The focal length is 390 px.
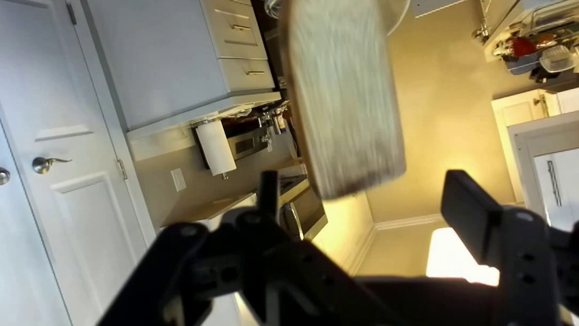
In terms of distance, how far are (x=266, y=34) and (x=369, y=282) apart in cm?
231.4

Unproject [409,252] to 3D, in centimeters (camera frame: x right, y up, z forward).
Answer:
(118.4, -87.7, 388.6)

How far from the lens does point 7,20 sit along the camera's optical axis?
5.384ft

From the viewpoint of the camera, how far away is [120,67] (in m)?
2.007

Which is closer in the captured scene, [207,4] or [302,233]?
[207,4]

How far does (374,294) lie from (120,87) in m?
2.178

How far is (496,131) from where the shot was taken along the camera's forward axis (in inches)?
149.06

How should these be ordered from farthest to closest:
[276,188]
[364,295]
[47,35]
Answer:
[47,35] > [276,188] > [364,295]

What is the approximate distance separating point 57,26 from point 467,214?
215.9 centimetres

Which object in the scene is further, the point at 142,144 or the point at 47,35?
the point at 142,144

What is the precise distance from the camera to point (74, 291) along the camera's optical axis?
5.451 ft

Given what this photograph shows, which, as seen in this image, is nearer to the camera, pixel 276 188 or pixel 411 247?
pixel 276 188

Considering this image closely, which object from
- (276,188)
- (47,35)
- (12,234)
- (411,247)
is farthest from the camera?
(411,247)

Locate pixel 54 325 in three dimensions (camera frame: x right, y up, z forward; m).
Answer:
(-0.924, -0.639, 1.574)

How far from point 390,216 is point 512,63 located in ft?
6.917

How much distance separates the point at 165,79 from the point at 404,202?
3.161 m

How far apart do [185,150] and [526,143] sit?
76.39 inches

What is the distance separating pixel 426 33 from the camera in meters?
3.839

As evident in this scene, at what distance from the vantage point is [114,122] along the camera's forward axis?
6.581ft

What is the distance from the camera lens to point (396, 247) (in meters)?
4.063

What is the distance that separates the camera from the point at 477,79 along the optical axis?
3743 millimetres

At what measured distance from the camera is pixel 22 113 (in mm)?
1612

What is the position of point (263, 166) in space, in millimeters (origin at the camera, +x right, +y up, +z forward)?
(-210, -30, 3225)
